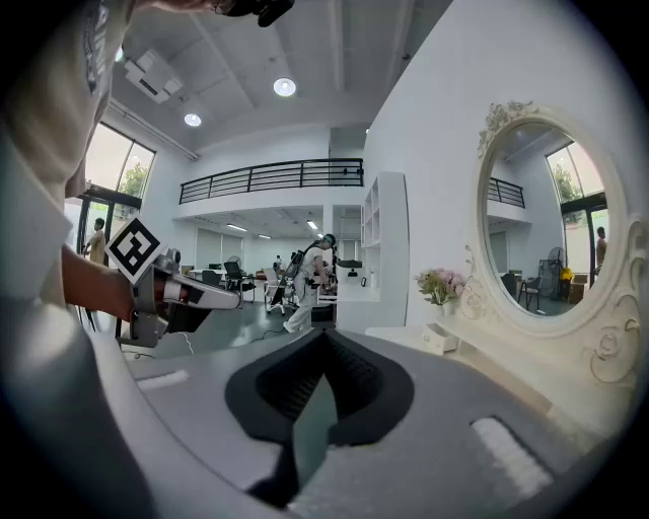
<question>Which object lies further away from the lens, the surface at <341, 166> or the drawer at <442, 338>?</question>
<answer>My answer is the surface at <341, 166>.</answer>
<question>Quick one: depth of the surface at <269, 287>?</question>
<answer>2.67 meters or so.</answer>
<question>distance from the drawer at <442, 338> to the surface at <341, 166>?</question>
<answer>Around 3.77 meters.</answer>
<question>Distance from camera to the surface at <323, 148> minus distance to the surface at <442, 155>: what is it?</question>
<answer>2.80 meters behind.</answer>
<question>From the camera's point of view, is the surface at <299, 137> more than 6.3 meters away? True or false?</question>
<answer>False.</answer>
